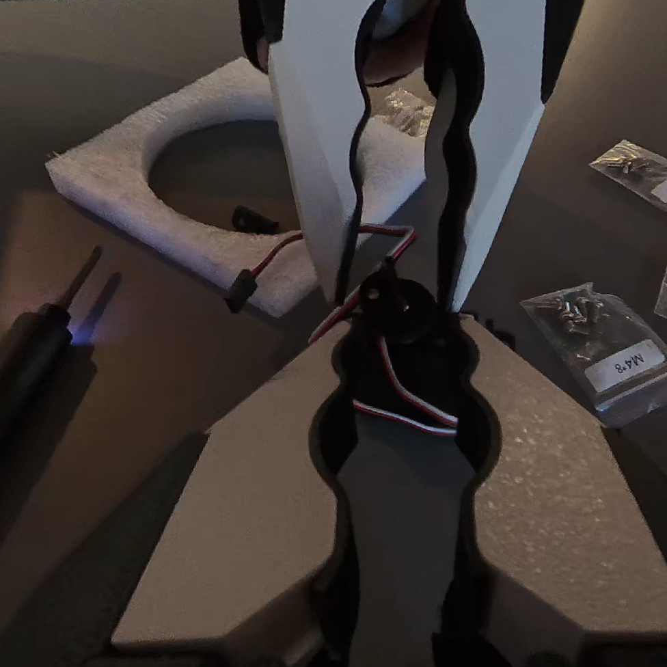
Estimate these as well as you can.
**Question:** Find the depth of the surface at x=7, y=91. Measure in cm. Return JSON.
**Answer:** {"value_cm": 29.7}

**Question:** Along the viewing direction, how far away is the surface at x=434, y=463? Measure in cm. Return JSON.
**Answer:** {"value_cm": 17.5}

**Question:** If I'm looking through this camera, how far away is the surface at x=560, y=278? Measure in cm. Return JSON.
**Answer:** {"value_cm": 22.5}

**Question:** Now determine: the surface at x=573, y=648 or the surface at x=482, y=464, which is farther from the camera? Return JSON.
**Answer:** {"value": "surface at x=482, y=464"}

